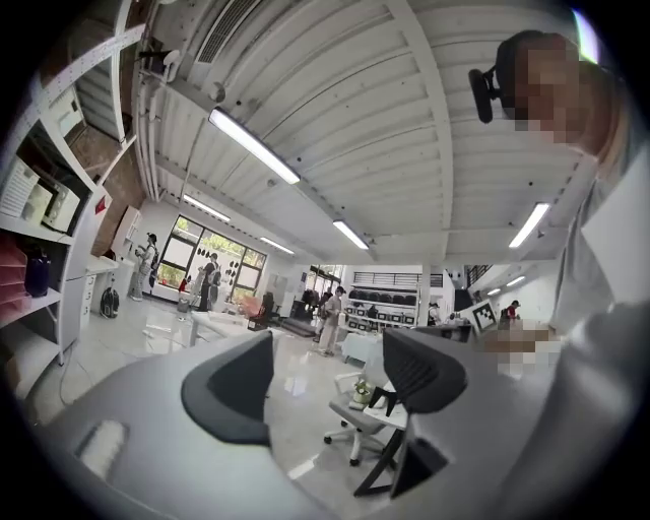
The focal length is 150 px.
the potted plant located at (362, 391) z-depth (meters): 0.94
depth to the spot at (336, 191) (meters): 2.37
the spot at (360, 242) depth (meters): 3.13
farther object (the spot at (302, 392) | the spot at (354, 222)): spot at (354, 222)
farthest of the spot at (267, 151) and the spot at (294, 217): spot at (294, 217)
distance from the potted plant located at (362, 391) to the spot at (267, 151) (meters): 2.38
